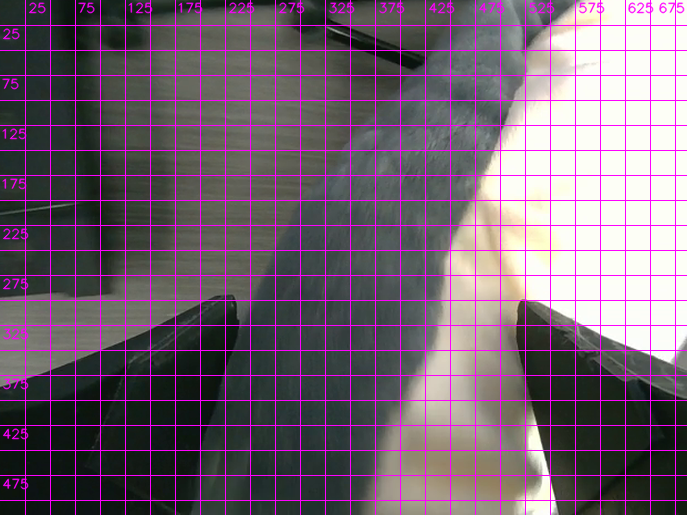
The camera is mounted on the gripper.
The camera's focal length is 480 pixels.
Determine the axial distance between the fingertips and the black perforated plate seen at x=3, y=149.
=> 6.2 in
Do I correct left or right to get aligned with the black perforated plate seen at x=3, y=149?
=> Left
